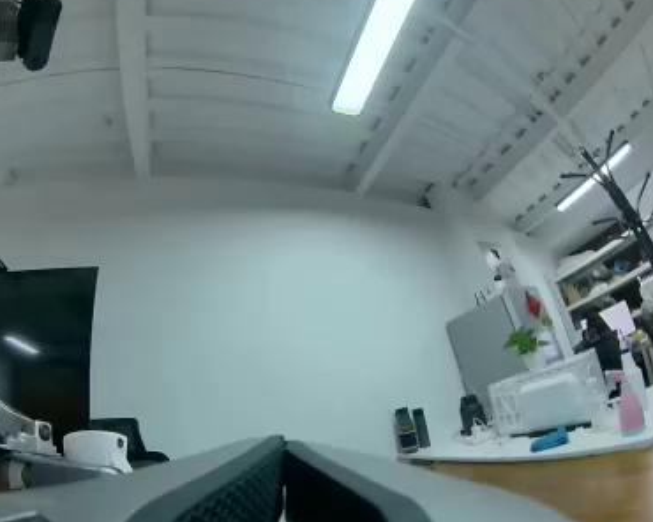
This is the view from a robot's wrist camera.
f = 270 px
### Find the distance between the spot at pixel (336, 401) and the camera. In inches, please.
About 49.5 in.

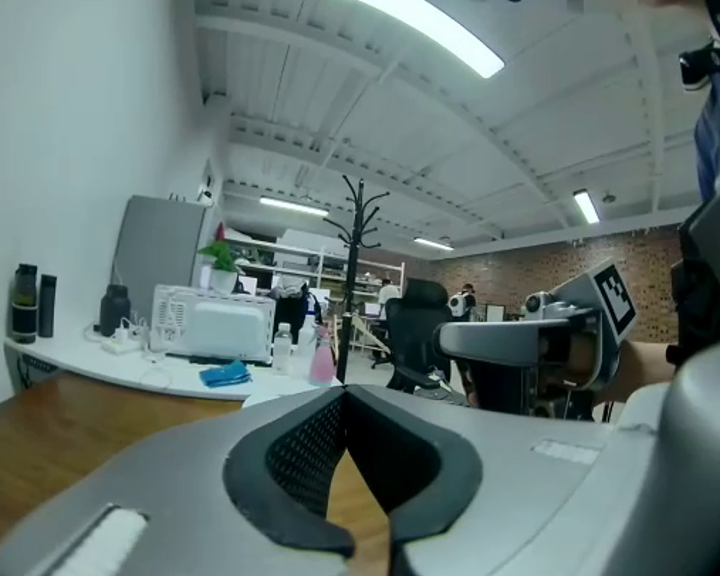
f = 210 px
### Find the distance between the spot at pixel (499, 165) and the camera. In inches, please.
About 87.4 in.

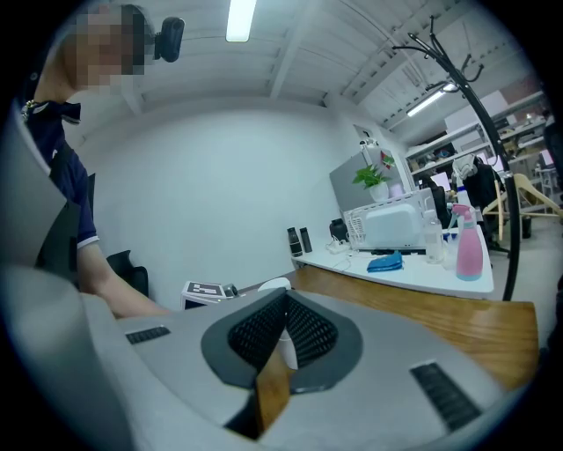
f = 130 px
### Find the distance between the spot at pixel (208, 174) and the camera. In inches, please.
About 40.0 in.

